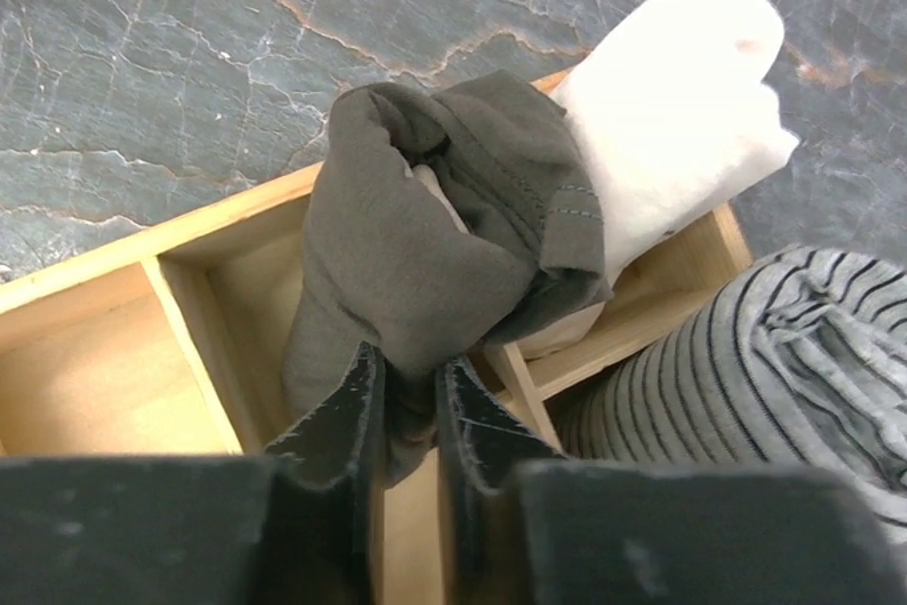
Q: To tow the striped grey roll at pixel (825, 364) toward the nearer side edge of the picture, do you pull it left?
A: no
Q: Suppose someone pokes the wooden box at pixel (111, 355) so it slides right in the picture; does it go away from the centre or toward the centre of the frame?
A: toward the centre
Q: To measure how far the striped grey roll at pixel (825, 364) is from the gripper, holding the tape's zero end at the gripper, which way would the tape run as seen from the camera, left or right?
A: right
